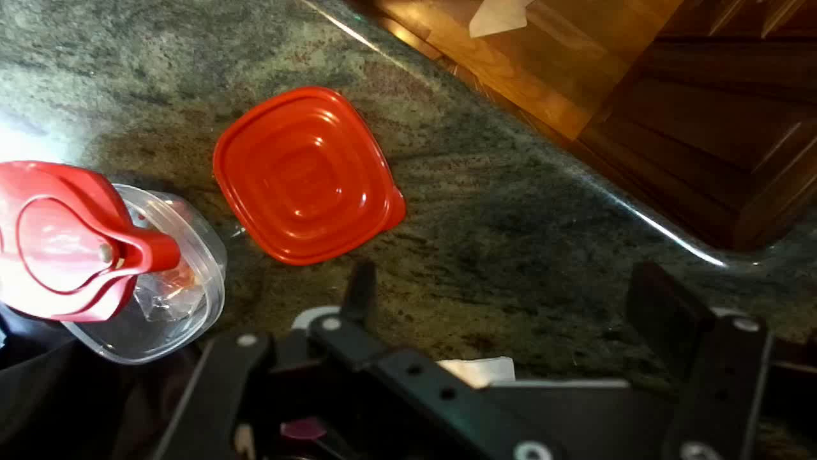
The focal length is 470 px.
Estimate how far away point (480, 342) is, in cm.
50.4
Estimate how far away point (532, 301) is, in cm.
47.9
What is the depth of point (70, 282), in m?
0.389
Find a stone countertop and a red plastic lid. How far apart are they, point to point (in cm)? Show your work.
Stone countertop: at (504, 211), depth ~ 44.5 cm
Red plastic lid: at (306, 178), depth ~ 45.0 cm
Gap in the image plane ~ 19.2 cm
Depth gap = 45.0 - 44.5 = 0.5 cm
Total distance = sqrt(gap in the image plane**2 + depth gap**2) = sqrt(19.2**2 + 0.5**2) = 19.2 cm
